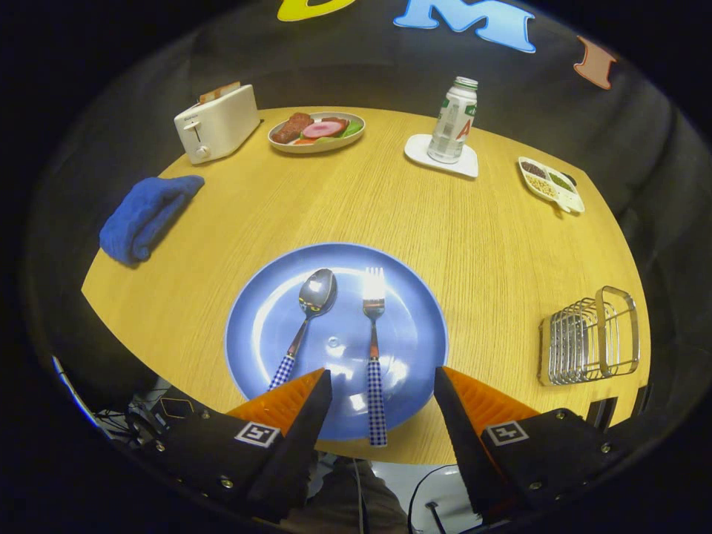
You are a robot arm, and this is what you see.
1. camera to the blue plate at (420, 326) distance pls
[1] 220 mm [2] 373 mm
1
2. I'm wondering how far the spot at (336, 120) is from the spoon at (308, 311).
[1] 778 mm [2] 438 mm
2
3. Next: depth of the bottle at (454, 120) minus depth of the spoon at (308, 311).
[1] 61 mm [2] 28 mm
1
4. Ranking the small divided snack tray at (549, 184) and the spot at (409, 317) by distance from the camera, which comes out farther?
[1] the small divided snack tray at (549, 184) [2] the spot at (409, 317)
1
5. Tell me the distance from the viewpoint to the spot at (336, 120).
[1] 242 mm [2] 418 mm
2
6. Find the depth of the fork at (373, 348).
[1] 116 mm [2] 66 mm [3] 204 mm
3
